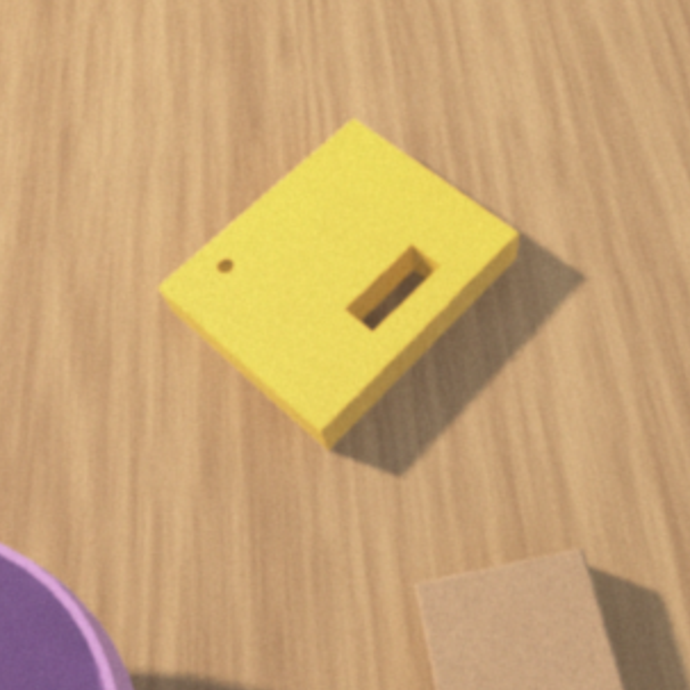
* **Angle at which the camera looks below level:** 63 degrees
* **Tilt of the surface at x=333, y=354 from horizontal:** 0 degrees
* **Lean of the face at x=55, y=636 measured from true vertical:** 35 degrees
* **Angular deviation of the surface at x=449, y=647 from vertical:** 90 degrees
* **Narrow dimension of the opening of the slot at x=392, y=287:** 1.2cm
